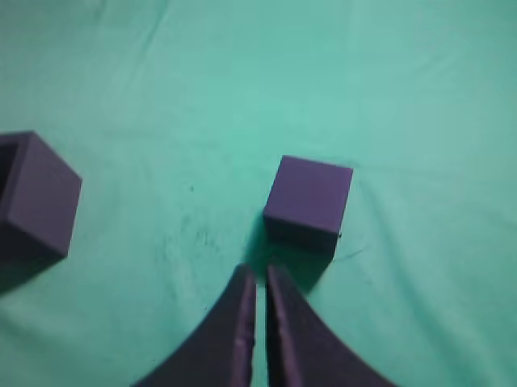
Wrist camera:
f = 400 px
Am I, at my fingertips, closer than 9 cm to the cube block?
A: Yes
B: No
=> B
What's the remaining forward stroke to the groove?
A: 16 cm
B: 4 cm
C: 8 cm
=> A
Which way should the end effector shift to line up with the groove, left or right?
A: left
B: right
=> A
